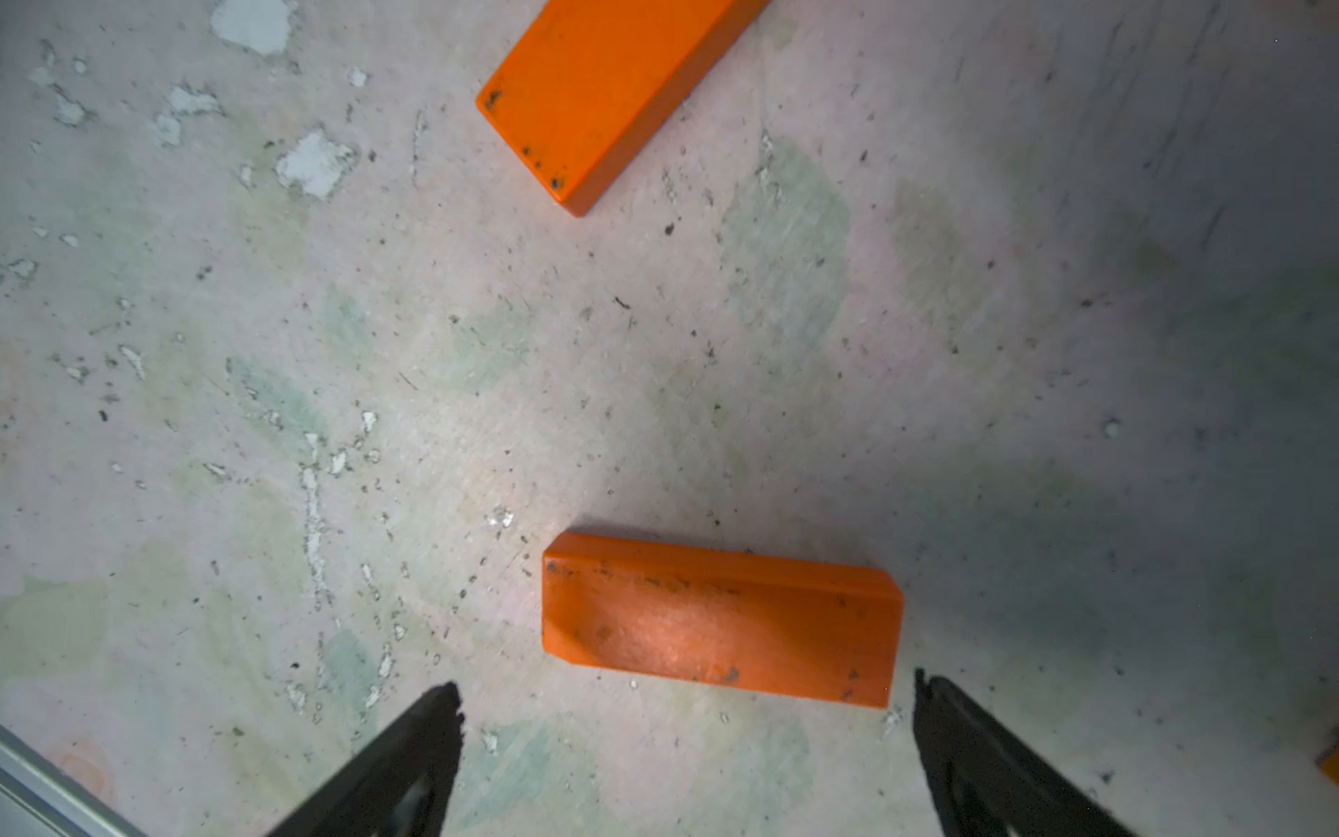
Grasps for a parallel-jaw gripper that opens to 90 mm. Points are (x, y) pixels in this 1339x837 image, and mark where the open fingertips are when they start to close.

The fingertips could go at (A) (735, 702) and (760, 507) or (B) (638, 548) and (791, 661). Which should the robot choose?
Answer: A

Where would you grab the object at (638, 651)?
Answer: [[706, 693], [723, 509]]

